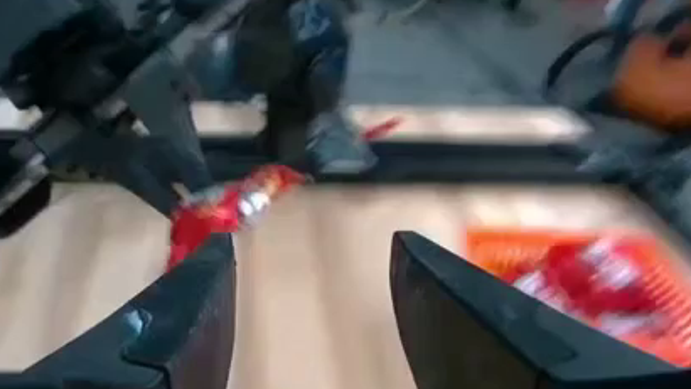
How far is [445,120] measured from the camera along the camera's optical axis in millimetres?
725

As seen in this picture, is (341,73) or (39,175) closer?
(39,175)

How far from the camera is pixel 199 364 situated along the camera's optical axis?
6.9cm

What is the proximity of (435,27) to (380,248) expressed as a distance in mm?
3620

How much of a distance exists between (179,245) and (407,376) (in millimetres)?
223

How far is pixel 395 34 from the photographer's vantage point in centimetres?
367.8

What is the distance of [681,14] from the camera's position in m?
2.69

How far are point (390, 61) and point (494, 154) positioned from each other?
2742mm

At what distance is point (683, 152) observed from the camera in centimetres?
261.0

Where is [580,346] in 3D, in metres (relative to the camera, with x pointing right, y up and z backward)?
(0.028, -0.018, -0.070)

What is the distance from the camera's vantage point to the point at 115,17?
22.6cm

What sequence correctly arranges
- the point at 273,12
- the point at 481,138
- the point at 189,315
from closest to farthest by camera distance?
the point at 189,315 < the point at 273,12 < the point at 481,138

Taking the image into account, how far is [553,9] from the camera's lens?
4.47 m

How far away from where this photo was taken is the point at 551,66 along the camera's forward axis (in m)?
3.19

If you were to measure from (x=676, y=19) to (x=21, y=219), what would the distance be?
308.2 cm

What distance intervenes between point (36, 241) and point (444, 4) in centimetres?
432.4

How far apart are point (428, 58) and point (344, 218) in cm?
301.2

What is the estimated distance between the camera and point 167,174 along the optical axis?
0.24 metres

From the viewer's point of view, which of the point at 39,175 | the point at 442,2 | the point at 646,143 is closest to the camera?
the point at 39,175

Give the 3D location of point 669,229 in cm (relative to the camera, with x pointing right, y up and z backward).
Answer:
(31.0, -3.3, -57.1)

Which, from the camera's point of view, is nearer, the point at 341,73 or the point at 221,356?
the point at 221,356

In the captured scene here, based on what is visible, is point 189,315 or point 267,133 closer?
point 189,315

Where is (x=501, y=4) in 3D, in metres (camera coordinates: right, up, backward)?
(1.227, 1.524, -4.472)
